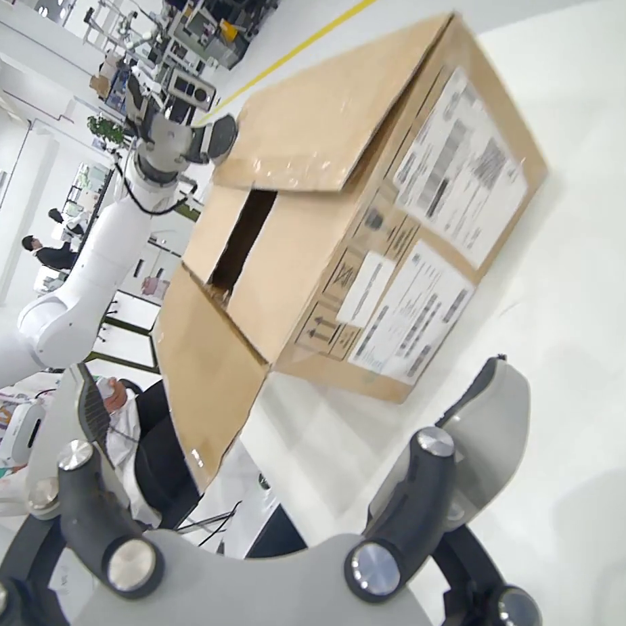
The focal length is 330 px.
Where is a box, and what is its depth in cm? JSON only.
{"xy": [372, 185], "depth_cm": 19.3}
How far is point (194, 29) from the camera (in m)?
3.523
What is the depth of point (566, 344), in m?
0.214
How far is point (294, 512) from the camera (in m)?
0.384
